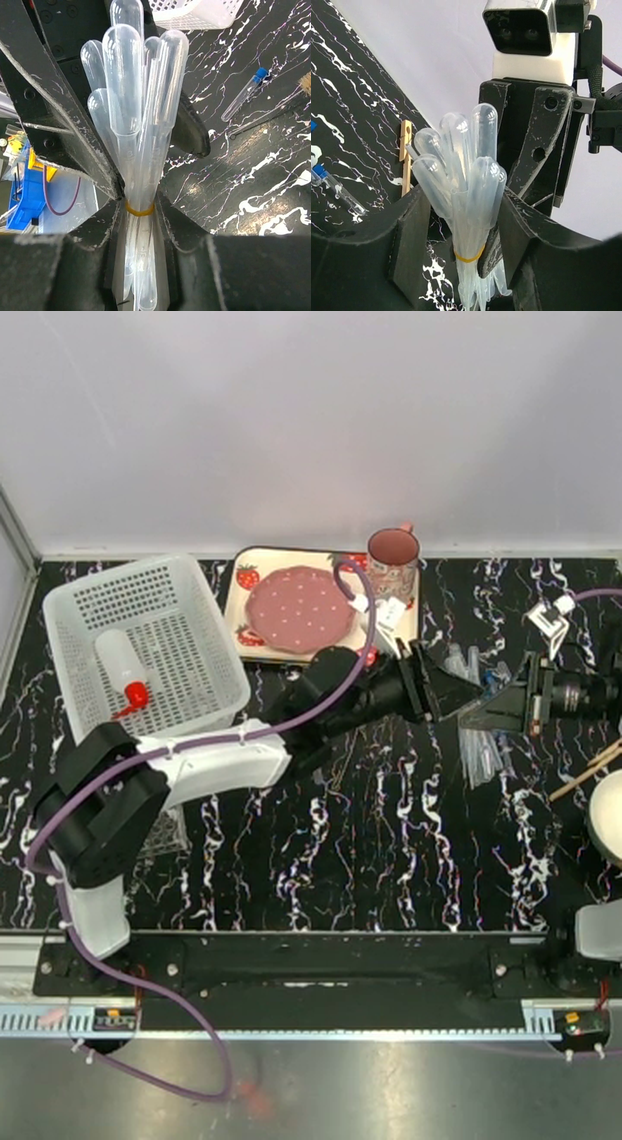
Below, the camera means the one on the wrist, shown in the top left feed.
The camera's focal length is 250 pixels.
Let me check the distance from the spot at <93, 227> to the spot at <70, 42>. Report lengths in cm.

11

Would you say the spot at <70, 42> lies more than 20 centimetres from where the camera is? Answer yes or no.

No

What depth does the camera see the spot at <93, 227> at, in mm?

84

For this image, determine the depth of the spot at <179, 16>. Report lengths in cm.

39

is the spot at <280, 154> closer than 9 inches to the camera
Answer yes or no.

No

